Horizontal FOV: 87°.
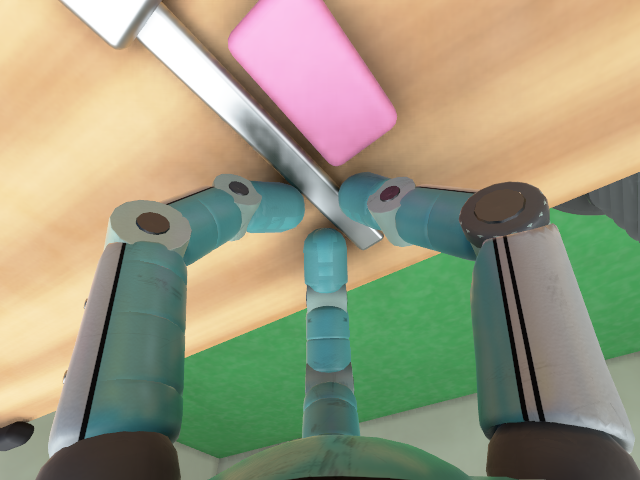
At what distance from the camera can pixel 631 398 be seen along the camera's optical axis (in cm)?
157.6

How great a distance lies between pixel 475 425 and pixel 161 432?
2.23 m

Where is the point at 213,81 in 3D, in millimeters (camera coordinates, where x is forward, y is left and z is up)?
(102, 33, 48)

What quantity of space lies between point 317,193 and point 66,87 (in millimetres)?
89

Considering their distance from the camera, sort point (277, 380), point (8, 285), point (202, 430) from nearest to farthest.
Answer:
point (8, 285)
point (277, 380)
point (202, 430)

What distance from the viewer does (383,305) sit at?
1413 millimetres

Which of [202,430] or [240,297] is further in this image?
[202,430]

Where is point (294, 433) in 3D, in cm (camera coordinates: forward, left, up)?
(230.3, 17.6, -133.3)

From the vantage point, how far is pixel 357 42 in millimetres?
100

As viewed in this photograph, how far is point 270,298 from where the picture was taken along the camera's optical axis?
0.577ft

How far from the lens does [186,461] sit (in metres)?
2.37

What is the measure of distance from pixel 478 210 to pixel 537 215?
0.47 inches

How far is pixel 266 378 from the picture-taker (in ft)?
5.92

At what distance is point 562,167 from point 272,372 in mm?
1822

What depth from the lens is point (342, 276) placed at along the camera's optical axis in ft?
0.44

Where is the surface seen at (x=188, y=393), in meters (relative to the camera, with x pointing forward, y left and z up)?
(1.904, 0.749, -0.874)

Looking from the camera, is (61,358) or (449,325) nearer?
(61,358)

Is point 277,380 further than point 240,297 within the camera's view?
Yes

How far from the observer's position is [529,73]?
0.349 ft

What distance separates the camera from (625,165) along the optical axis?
128 mm

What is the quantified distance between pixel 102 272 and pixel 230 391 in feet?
6.79

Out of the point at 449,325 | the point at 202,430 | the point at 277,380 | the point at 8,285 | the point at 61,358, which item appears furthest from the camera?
the point at 202,430

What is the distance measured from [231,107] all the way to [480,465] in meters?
2.18
